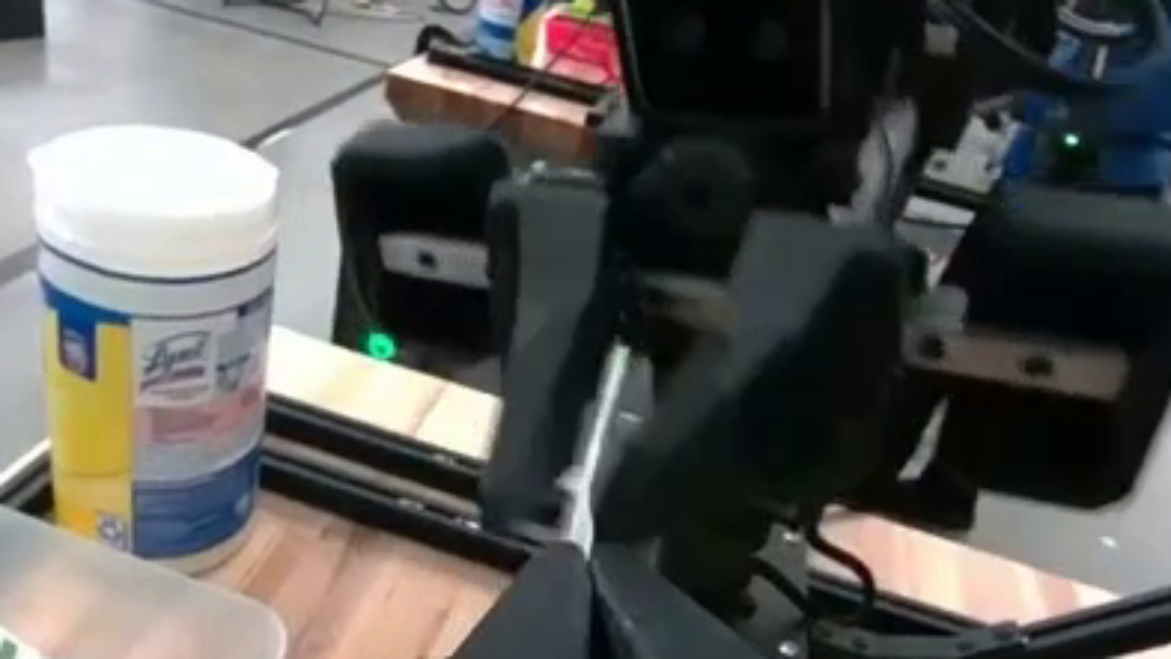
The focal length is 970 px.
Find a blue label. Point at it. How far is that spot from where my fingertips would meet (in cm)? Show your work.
Where the fingertips would meet: at (596, 606), depth: about 11.0 cm
Blue label: at (186, 514), depth: about 49.1 cm
Ahead = object depth - fingertip depth = 49.1 - 11.0 = 38.1 cm
Right of the fingertips: about -17.3 cm
Down from the fingertips: about 2.0 cm
Straight-line distance = sqrt(ahead^2 + right^2 + down^2) = sqrt(38.1^2 + (-17.3)^2 + 2.0^2) = 41.9 cm
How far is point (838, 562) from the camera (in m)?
0.561
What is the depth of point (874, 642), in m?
0.533
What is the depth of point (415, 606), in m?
0.534
